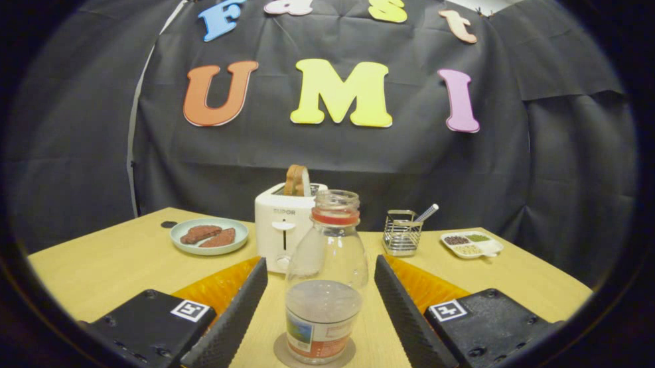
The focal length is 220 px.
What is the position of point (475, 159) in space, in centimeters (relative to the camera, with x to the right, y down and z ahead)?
(56.5, -10.1, 68.7)

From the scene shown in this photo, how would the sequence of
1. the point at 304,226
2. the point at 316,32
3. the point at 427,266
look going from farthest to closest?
the point at 316,32, the point at 427,266, the point at 304,226

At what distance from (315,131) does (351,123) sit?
0.396 ft

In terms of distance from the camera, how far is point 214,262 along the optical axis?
0.365 m

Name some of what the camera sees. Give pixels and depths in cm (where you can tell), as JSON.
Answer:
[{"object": "white divided tray", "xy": [472, 244], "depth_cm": 46.2}, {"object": "pale plate", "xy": [210, 237], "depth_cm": 47.4}, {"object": "bottle", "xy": [326, 274]}, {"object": "wooden table", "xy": [103, 268]}, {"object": "white toaster", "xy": [285, 225], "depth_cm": 34.0}, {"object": "round coaster", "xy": [316, 366]}]

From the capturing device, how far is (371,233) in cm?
60.3

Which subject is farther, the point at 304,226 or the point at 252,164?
the point at 252,164

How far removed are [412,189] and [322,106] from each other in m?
0.437

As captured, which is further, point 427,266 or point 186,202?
point 186,202

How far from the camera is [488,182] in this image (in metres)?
0.696

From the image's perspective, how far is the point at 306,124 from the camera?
684mm

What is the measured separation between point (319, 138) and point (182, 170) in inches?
21.75

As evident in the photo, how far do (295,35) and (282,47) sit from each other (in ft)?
0.289

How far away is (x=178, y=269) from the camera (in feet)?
1.014

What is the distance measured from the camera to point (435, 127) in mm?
672

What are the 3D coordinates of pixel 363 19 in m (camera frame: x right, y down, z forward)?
(0.165, -0.799, 0.656)

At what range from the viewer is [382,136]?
2.225 ft

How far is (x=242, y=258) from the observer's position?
402 millimetres
